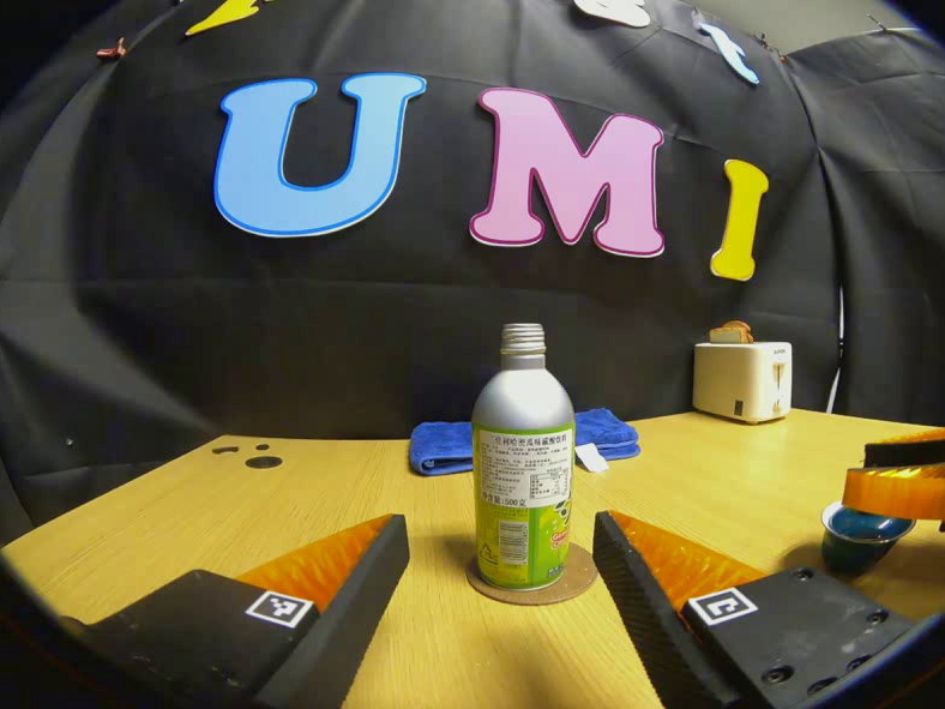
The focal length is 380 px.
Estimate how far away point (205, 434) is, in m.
0.450
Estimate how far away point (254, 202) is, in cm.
39.8
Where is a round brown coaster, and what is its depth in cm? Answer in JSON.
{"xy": [577, 577], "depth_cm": 20.2}
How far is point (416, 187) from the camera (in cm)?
45.9
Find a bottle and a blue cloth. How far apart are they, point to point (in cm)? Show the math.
Bottle: at (524, 412), depth ≈ 18.6 cm
Blue cloth: at (438, 439), depth ≈ 48.1 cm
Offset in the image plane ≈ 13.9 cm
Depth offset = 48.1 - 18.6 = 29.5 cm
Distance = sqrt(offset in the image plane^2 + depth offset^2) = sqrt(13.9^2 + 29.5^2) = 32.6 cm
